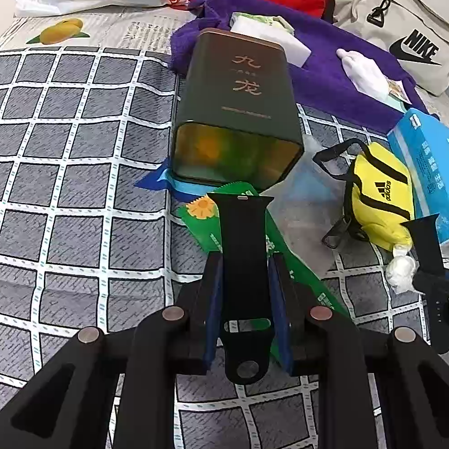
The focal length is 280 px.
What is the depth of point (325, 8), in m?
0.417
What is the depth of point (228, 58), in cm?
18.8
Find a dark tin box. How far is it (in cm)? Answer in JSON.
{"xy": [236, 111], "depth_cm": 16.0}
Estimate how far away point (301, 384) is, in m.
0.142
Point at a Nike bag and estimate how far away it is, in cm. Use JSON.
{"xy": [404, 30], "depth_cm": 38.2}
